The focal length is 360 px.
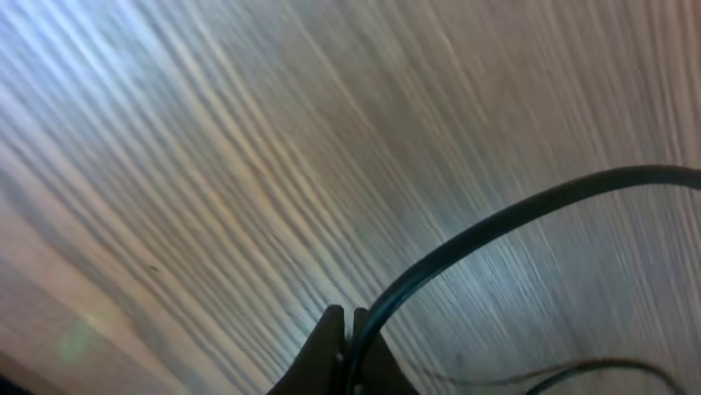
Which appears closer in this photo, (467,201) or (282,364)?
(467,201)

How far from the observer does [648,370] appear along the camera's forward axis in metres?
0.187

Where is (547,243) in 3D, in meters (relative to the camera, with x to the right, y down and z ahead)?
(0.084, 0.019, 0.152)

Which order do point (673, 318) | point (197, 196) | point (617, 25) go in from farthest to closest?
point (673, 318) → point (197, 196) → point (617, 25)

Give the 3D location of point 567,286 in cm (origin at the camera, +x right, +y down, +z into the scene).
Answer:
(10.0, 4.1, 16.3)

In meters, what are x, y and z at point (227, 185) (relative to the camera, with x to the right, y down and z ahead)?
(-0.050, -0.005, 0.144)

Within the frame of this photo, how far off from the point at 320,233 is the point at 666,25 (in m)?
0.139

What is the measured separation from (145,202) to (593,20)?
0.178 metres

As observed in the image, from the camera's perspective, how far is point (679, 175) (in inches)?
5.32

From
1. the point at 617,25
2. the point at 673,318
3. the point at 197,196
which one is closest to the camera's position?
the point at 617,25

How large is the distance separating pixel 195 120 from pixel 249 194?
3.5 cm

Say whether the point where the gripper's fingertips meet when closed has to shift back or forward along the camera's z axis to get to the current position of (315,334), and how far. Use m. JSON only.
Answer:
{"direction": "back", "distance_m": 0.020}

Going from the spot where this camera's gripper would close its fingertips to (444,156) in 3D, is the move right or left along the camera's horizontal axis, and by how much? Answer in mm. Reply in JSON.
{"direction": "right", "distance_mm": 36}

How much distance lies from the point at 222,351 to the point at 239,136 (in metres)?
0.124

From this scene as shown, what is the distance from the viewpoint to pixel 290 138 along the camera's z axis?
134 mm

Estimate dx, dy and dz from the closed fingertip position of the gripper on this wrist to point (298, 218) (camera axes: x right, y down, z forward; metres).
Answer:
(-0.021, -0.025, 0.055)

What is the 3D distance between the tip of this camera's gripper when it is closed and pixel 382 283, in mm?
71

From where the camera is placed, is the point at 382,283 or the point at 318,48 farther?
the point at 382,283

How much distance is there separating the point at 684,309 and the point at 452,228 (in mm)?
123

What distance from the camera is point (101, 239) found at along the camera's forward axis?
0.159 meters

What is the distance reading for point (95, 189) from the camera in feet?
0.480

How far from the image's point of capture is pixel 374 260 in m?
0.159

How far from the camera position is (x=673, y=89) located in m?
0.121

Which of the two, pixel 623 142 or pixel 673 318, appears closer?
pixel 623 142

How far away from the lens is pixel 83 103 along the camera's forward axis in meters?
0.129

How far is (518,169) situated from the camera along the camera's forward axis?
13.7 cm

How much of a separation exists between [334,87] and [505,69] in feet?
0.192
